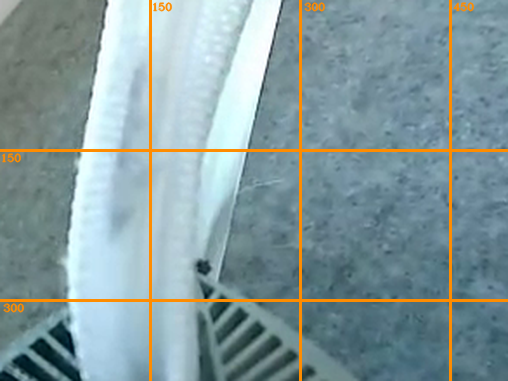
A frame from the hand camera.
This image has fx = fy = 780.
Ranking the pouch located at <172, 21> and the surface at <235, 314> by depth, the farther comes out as the surface at <235, 314>.
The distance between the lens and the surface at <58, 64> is 0.431 m.
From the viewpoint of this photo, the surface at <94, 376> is 0.102 m away.
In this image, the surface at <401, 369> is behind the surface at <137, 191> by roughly 0.146 m.
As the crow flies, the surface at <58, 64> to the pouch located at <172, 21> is 0.356 m.
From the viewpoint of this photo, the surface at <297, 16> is 0.365 m away.
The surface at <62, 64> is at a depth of 0.429 m.
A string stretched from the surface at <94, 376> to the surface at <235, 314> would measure 0.023 m.
